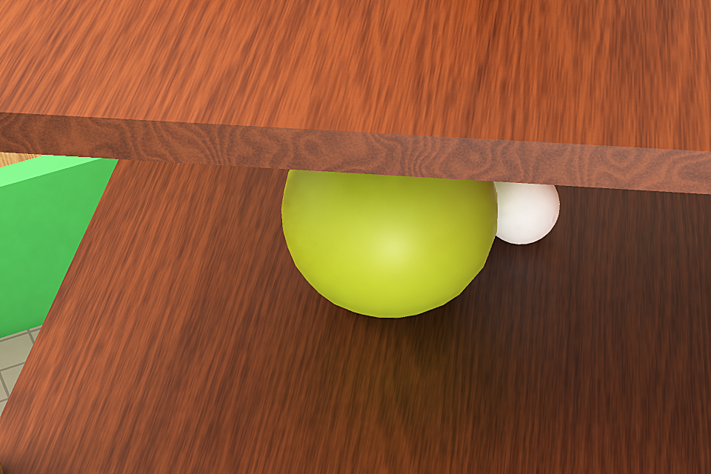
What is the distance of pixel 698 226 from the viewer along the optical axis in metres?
0.57

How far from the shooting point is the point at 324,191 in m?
0.50

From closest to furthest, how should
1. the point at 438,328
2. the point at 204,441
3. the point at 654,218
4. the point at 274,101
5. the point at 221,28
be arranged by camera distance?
the point at 274,101 < the point at 221,28 < the point at 204,441 < the point at 438,328 < the point at 654,218

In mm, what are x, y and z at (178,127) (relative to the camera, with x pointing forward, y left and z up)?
(381, 45, 28)

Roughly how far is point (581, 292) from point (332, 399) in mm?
103

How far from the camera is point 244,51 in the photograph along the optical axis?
0.41 metres

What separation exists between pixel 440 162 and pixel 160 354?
183mm

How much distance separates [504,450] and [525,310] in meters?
0.07

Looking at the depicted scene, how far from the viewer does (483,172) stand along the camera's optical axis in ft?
1.23

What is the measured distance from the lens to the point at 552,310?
535mm

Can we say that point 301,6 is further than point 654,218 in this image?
No

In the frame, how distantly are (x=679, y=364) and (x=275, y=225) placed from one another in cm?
16.4

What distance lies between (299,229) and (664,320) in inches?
5.28

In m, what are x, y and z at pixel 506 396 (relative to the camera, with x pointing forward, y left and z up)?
(0.502, -0.051, -0.054)

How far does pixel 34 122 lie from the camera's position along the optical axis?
15.22 inches

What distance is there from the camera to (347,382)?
0.51 m

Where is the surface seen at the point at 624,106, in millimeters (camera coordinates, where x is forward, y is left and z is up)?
(378, -68, 33)

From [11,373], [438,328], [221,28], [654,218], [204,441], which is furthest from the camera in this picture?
[11,373]

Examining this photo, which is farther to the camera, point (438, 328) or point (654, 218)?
point (654, 218)

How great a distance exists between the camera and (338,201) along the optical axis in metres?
0.49

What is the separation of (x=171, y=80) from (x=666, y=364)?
211mm

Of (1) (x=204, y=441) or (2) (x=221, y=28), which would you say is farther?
(1) (x=204, y=441)

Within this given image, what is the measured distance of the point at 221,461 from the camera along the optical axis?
484 millimetres
